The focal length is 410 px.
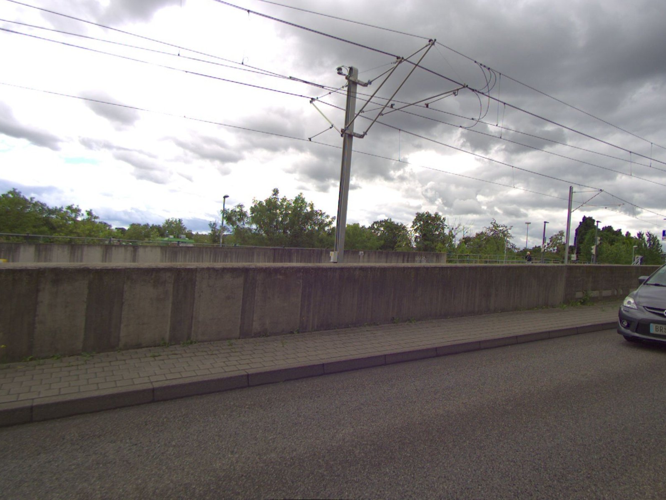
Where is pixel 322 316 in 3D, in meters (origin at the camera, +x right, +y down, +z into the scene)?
(-0.18, 1.06, 6.75)

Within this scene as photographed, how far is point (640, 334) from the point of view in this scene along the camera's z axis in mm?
8270

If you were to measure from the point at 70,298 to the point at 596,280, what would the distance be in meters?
13.3

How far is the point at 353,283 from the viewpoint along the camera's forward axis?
711cm

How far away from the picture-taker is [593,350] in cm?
673

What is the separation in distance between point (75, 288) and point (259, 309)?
2.43 metres

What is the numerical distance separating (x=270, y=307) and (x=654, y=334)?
7477mm

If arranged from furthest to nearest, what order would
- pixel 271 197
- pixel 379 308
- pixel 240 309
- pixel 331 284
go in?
pixel 271 197 → pixel 379 308 → pixel 331 284 → pixel 240 309

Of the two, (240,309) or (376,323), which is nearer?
(240,309)

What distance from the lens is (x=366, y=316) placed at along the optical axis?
7298 millimetres

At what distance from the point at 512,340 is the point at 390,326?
84.5 inches

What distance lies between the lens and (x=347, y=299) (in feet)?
23.0

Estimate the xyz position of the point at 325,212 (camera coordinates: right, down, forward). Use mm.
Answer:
(-620, -2830, 32058)

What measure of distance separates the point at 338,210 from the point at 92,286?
9808 millimetres

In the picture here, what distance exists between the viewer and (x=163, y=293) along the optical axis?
209 inches

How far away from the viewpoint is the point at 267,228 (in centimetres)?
2778

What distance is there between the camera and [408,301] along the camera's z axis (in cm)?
794

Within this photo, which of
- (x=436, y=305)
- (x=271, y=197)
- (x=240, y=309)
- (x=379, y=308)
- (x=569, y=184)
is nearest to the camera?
(x=240, y=309)

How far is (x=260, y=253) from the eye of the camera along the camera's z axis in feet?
59.6

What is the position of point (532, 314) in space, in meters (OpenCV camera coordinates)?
(4.26, 1.33, 8.97)

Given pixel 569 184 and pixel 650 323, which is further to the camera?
pixel 569 184

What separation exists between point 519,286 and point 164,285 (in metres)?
8.20

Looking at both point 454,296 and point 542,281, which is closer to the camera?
point 454,296
